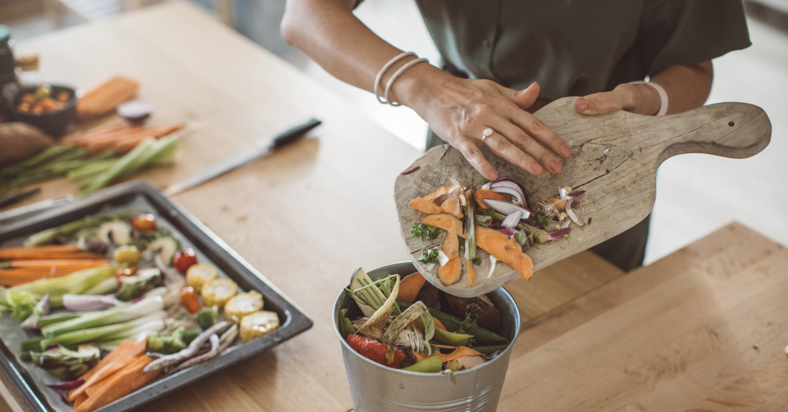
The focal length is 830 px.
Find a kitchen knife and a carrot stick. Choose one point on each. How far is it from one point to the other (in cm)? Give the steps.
Kitchen knife: pixel (243, 157), depth ≈ 119.0 cm
Carrot stick: pixel (56, 263), depth ≈ 98.1 cm
Difference across the image ≈ 22.9 cm
Depth difference = 119.0 - 98.1 = 20.9 cm
Distance = sqrt(difference across the image^2 + depth difference^2) = sqrt(22.9^2 + 20.9^2) = 31.0 cm
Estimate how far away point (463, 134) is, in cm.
78.5
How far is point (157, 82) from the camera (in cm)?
143.4
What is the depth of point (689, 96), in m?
0.913
